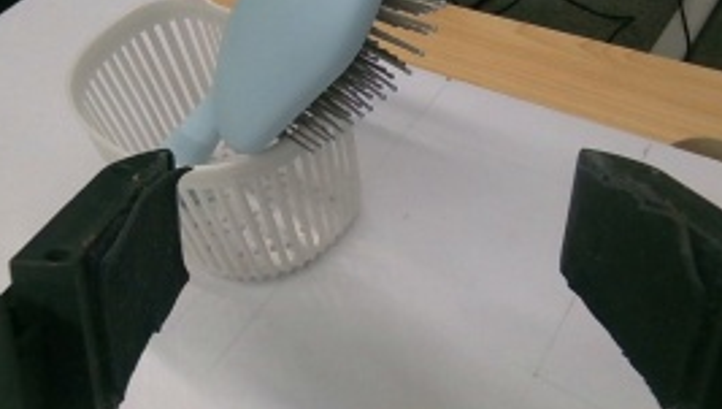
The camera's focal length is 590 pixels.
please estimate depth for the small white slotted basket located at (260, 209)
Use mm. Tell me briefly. The camera sees the small white slotted basket located at (260, 209) at a depth of 238mm.
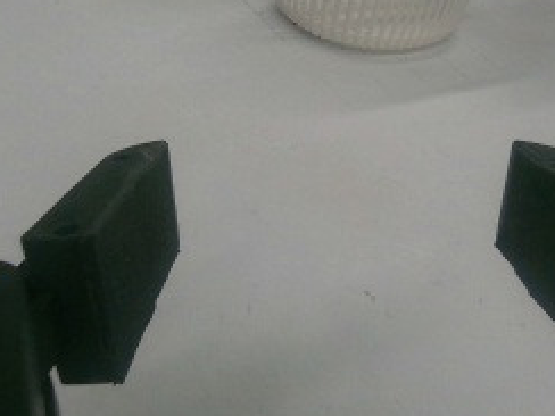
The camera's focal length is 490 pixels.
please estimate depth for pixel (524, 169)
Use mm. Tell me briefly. The camera sees pixel (524, 169) at a depth of 97mm.
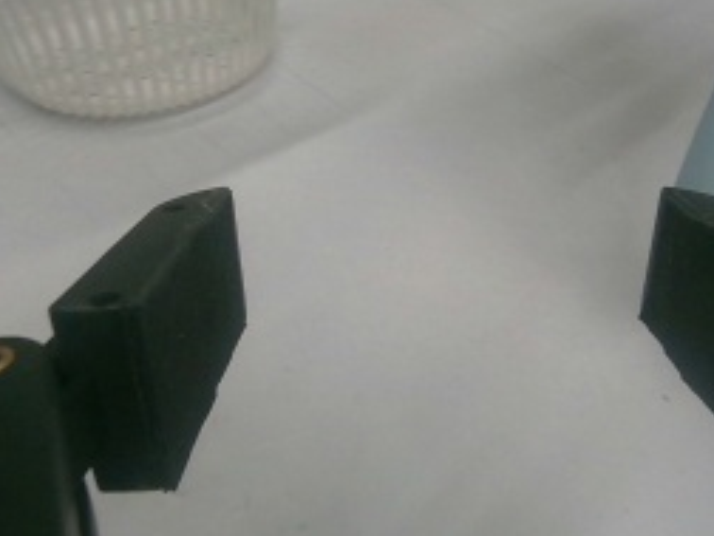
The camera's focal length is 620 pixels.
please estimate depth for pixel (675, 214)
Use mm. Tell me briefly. The camera sees pixel (675, 214) at a depth of 98mm.
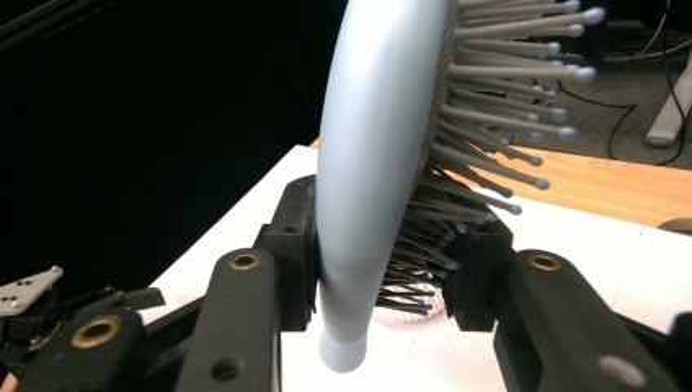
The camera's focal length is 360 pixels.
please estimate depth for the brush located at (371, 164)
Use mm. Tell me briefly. The camera sees the brush located at (371, 164) at a depth of 61mm.
